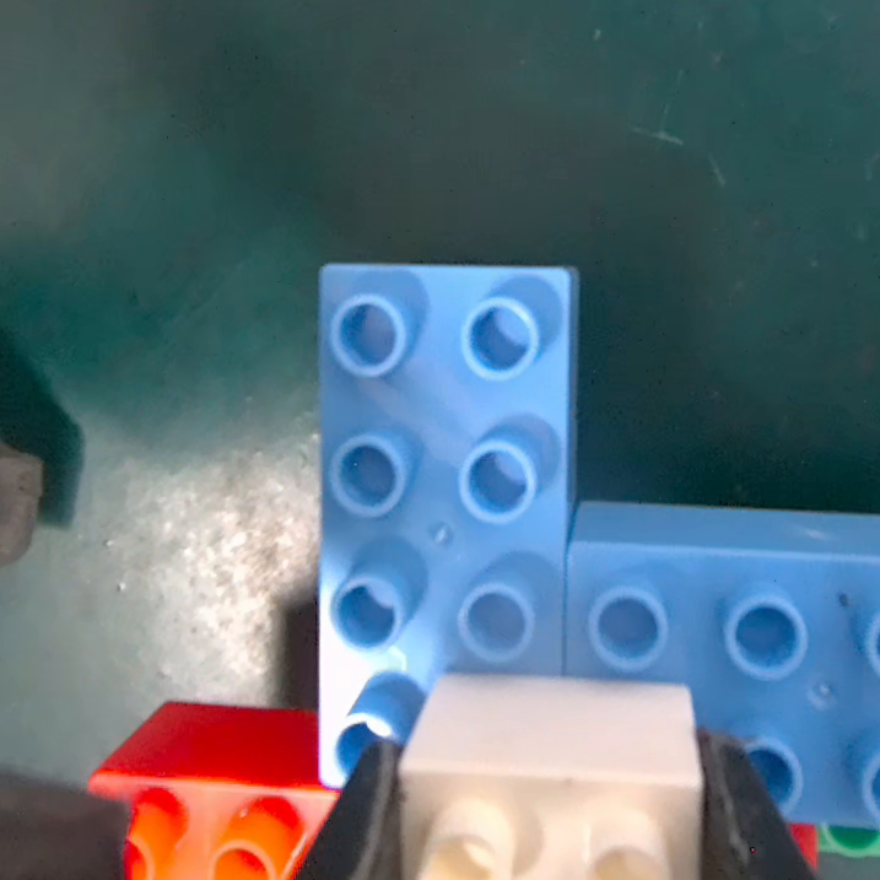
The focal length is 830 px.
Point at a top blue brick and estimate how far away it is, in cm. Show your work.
Location: (448, 347)
Edges: (322, 525), (569, 526)
Span in the image = sqrt((569 - 322)^2 + (526 - 525)^2) = 247 px
True span ≈ 3.2 cm
Depth = focal length * true span / span in the image = 830 * 3.2 / 247 = 10.8 cm
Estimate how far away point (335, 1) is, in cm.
14.1
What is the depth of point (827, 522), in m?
0.116
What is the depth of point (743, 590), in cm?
10.3
